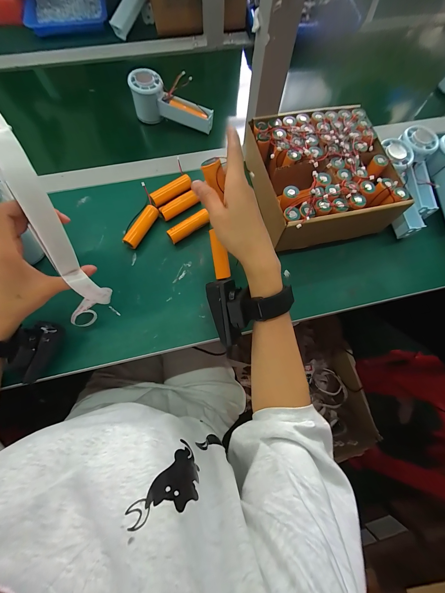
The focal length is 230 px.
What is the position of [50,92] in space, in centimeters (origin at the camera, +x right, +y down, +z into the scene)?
(-51.9, -61.4, 69.2)

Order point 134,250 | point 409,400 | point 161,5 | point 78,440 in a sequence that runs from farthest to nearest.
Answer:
point 409,400 > point 161,5 > point 134,250 > point 78,440

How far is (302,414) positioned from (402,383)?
53.6 cm

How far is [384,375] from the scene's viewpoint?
2.166ft

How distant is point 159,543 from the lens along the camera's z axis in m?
0.139

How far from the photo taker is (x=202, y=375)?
0.465 metres

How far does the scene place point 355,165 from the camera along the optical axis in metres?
0.326

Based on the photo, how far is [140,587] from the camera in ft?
0.412

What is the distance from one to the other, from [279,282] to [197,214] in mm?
196

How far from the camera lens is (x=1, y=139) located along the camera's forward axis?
0.548ft

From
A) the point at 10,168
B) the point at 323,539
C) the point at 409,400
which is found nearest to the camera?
the point at 323,539

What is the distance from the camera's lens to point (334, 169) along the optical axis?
12.82 inches

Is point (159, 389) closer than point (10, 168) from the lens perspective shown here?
No

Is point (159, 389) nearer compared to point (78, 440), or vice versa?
point (78, 440)

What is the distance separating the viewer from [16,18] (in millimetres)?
504

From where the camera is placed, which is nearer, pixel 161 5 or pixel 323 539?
pixel 323 539

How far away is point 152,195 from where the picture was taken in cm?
36.9

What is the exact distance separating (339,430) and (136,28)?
1231 millimetres

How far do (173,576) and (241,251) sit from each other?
22.9 cm

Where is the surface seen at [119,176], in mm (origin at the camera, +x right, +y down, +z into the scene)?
(-191, -224, 428)

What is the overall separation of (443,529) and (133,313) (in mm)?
1142

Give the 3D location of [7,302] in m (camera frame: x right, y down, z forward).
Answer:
(-0.217, 0.006, 0.232)

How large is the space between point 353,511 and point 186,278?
312mm
